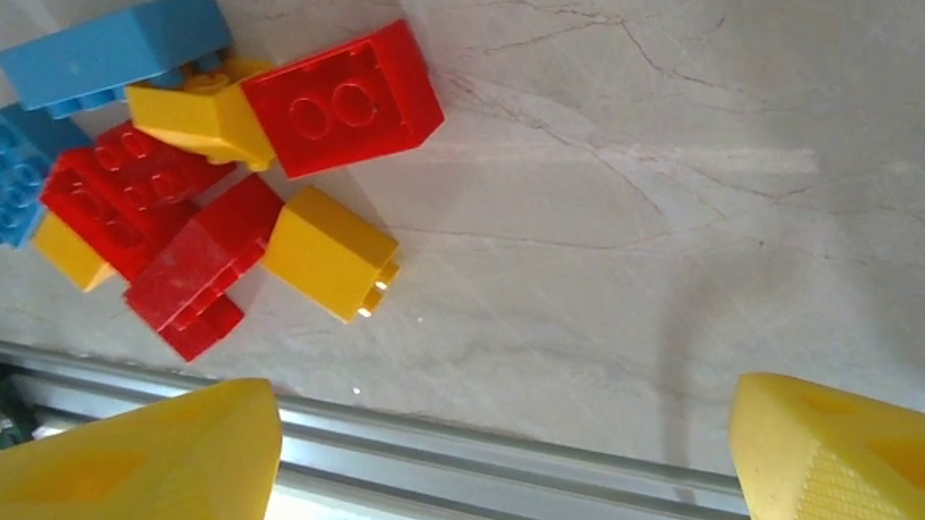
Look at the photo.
### Which side of the blue lego at column 78, row 68 needs a block so the yellow brick at column 326, row 251 can't slide sideways into it, left or right, from the camera's view?
Right.

### If a marble started at the blue lego at column 78, row 68 and rolled straight toward the left edge of the photo, would it cross the photo's centre line?
No.

### If this image loads line by line from the top down, which of the yellow brick at column 326, row 251 or the blue lego at column 78, row 68 appears on screen first?
The blue lego.

